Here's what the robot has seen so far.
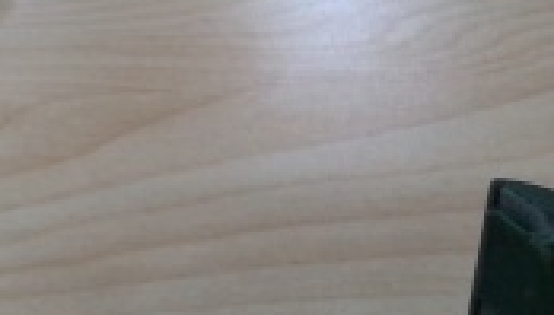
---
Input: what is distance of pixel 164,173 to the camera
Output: 16 cm
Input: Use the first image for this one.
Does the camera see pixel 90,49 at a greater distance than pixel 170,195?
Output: yes
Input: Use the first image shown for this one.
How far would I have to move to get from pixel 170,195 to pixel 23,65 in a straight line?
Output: 7 cm
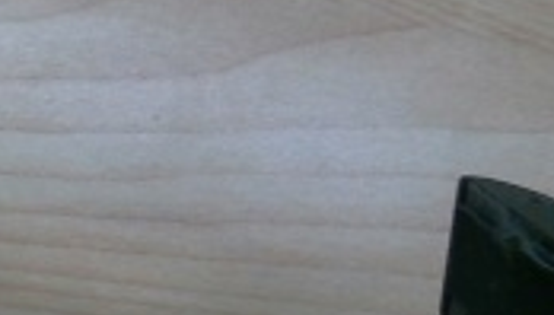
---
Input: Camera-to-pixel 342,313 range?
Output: 14 cm
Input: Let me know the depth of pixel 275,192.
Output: 15 cm
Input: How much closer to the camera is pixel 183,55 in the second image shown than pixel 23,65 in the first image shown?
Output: 5 cm
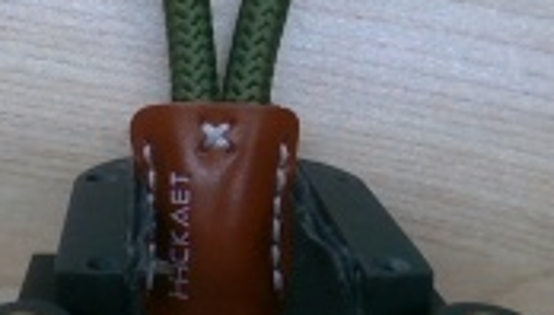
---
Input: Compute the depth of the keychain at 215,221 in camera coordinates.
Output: 8 cm
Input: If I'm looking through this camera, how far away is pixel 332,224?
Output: 8 cm
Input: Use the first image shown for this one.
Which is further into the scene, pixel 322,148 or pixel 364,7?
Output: pixel 364,7
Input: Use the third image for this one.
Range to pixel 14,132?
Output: 11 cm
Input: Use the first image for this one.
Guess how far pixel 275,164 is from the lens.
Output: 16 cm
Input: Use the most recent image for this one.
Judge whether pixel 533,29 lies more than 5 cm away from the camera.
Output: yes
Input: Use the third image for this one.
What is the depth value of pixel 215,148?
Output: 8 cm
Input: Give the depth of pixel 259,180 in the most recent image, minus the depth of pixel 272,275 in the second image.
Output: -6 cm
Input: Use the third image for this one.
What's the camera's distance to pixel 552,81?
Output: 12 cm
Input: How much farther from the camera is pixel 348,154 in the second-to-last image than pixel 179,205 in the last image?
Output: 7 cm
